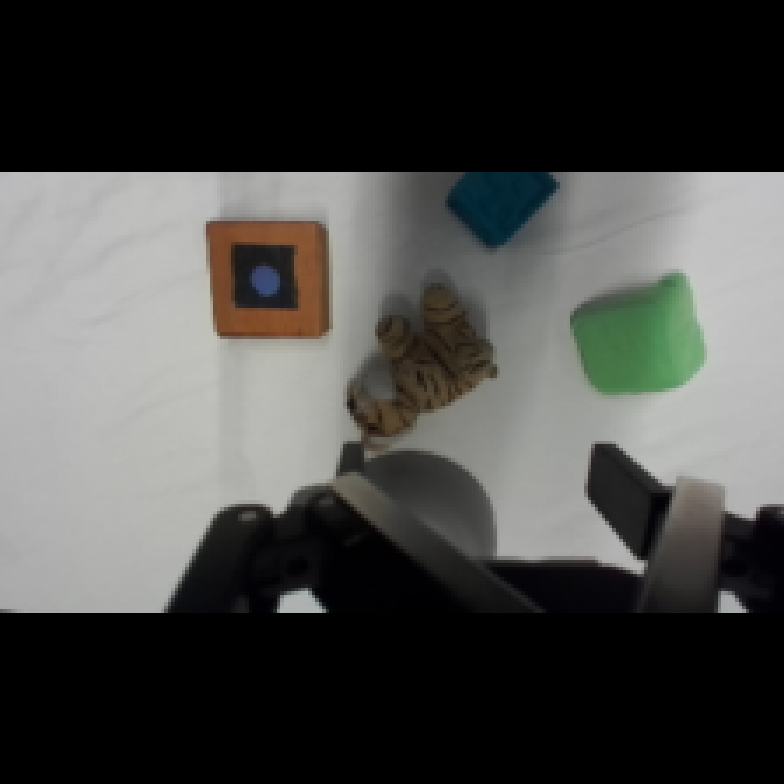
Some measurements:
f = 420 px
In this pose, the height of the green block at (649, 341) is 3.7 centimetres.
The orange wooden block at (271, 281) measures 9.2 centimetres across.
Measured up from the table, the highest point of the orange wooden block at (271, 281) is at 3.6 centimetres.
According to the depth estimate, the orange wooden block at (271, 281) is 33.9 centimetres from the camera.
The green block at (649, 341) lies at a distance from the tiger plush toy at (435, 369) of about 18.2 centimetres.
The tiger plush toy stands 7.8 centimetres high.
